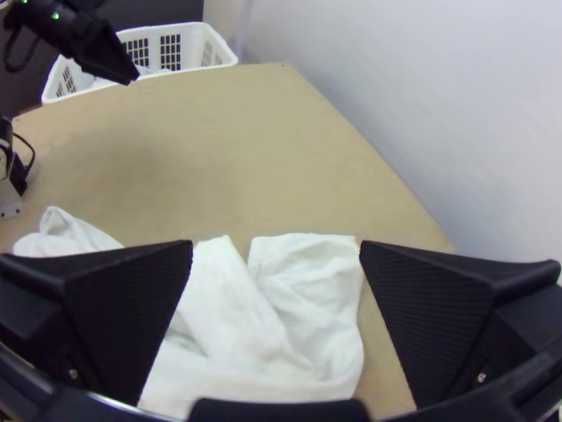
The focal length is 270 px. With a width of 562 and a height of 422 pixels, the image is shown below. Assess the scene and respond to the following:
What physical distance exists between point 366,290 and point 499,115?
34.8 centimetres

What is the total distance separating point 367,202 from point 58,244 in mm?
448

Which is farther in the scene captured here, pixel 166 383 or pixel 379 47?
pixel 379 47

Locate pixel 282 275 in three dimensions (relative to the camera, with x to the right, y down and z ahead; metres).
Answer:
(0.001, 0.074, 0.301)

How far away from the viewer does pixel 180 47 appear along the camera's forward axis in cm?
82.1

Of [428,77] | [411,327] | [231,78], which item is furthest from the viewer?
[231,78]

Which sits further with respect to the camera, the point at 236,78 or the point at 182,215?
the point at 236,78

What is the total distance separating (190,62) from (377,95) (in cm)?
74.3

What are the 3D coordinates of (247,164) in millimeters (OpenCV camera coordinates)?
(-55, -74, 424)

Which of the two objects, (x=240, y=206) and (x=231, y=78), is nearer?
(x=240, y=206)

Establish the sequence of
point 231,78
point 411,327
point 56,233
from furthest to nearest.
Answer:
point 231,78 → point 56,233 → point 411,327

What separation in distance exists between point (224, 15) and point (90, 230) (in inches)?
46.01

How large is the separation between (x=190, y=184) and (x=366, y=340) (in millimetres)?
323

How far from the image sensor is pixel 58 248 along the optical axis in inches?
9.07

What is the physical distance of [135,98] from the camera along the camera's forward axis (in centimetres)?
47.1

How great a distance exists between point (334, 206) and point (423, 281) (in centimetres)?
34.5

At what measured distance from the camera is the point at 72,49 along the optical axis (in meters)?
0.186

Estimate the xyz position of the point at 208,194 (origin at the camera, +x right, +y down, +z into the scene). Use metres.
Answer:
(-0.104, -0.022, 0.375)

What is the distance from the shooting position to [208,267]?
0.729 ft

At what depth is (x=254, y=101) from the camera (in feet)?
1.726

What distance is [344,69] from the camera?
569 millimetres

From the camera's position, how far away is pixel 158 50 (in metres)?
0.785

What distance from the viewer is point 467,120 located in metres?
0.362
